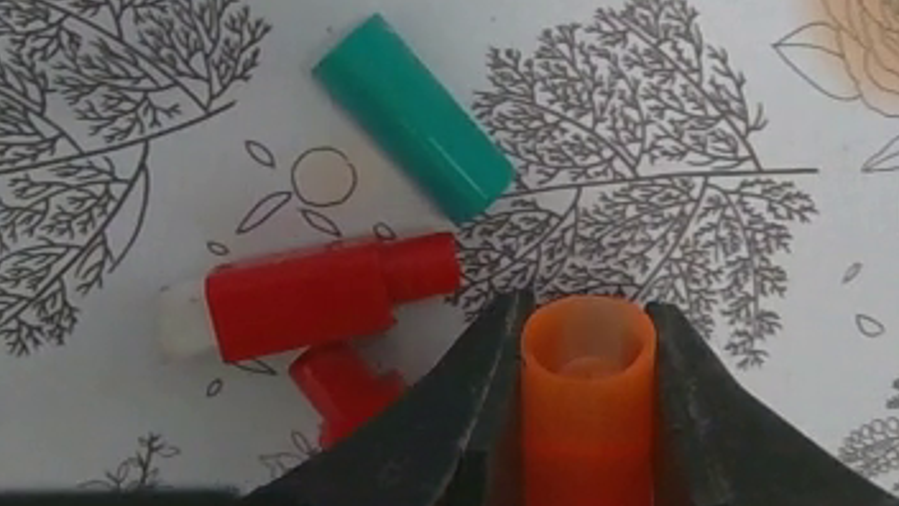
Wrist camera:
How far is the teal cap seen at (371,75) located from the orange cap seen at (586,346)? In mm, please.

roughly 47mm

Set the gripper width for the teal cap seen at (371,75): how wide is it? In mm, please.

roughly 12mm

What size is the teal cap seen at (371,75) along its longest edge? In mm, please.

roughly 30mm

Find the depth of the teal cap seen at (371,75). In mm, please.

roughly 137mm

